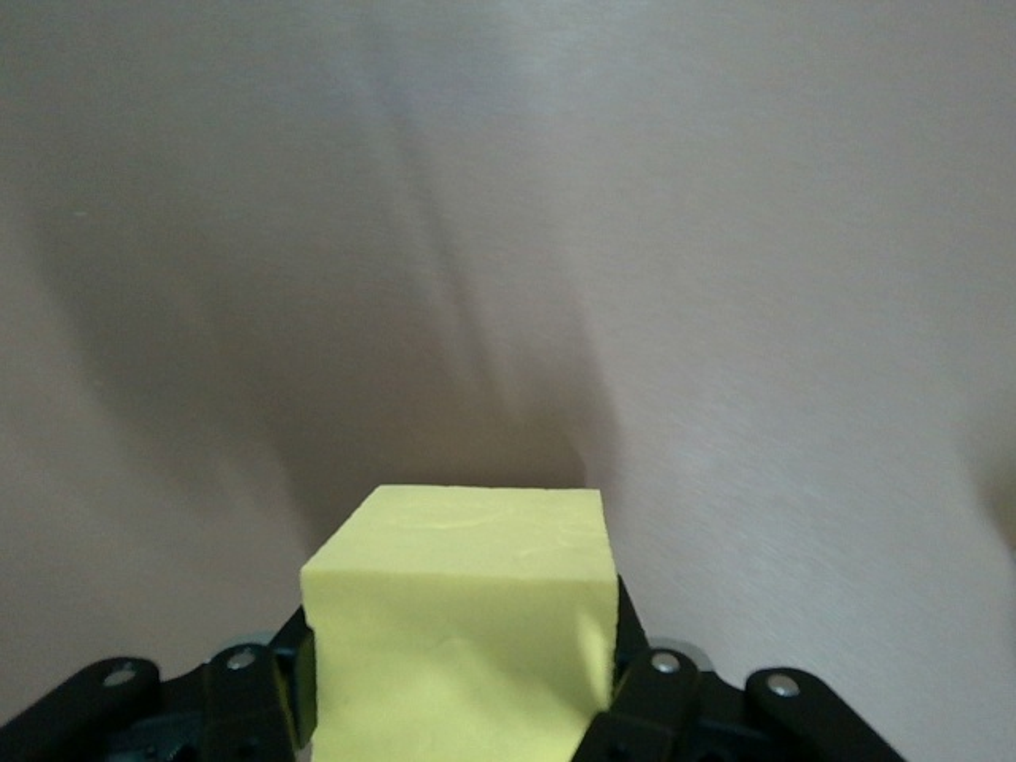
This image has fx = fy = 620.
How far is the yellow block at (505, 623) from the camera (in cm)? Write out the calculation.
Real size ≈ 5.8 cm
Opposite edges: (310, 623), (615, 623)
Apparent size = 615 - 310 = 305 px
Depth = focal length * real size / apparent size = 620 * 5.8 / 305 = 11.8 cm
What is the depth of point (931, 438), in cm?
17.3
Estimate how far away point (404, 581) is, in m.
0.115
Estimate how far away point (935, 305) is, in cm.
16.8
